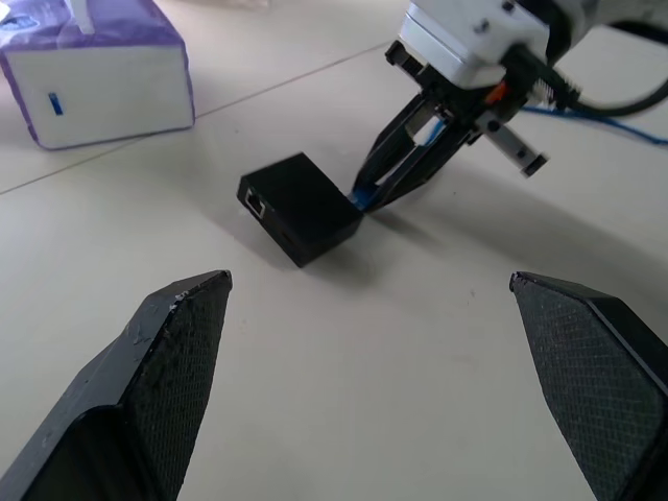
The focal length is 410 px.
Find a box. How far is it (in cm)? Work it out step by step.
Pixel: (303, 208)
Opposite edges: (265, 167), (335, 246)
Size in the image = sqrt((335 - 265)**2 + (246 - 167)**2) = 106 px
Physical size ~ 6.2 cm
Depth = focal length * physical size / size in the image = 410 * 6.2 / 106 = 24.0 cm
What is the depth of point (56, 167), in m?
0.255
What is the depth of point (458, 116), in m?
0.215
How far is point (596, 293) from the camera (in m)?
0.079
